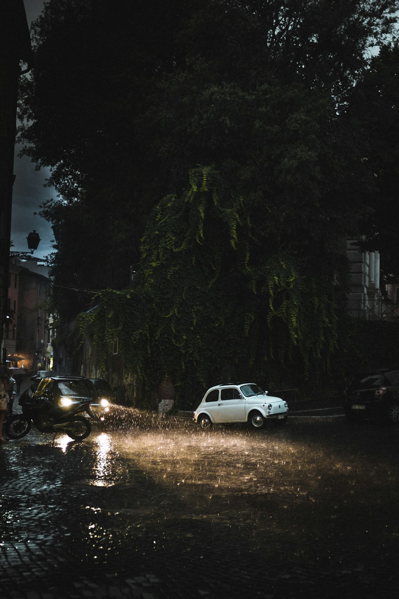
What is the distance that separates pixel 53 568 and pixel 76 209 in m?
38.9

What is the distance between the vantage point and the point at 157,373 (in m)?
28.3

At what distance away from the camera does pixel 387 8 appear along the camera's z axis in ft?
90.3

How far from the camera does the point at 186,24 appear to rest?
27.2 meters

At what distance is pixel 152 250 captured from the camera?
1104 inches

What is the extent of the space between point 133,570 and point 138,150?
25.7 meters

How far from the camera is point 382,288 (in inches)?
2090

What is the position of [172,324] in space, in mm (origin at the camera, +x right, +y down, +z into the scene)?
(-1102, 1006, 27141)

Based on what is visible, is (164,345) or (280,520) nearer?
(280,520)

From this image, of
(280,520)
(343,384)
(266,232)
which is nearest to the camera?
(280,520)

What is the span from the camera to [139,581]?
535cm

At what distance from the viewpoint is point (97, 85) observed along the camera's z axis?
28.9 meters

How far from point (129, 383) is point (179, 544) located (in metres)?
28.1

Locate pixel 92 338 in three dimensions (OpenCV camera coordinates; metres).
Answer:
(-4.26, 1.54, 26.86)

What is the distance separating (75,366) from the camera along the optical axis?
55406 mm

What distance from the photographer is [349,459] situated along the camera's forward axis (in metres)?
13.2

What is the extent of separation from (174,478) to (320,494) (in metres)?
2.49

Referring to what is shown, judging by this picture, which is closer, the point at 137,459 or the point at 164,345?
the point at 137,459

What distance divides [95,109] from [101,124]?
2.34ft

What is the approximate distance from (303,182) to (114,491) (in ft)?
57.9

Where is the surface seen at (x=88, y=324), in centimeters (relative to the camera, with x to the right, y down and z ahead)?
(-435, 96, 2631)

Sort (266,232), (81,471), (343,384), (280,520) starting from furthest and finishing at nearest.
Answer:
1. (343,384)
2. (266,232)
3. (81,471)
4. (280,520)

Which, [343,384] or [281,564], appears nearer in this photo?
[281,564]
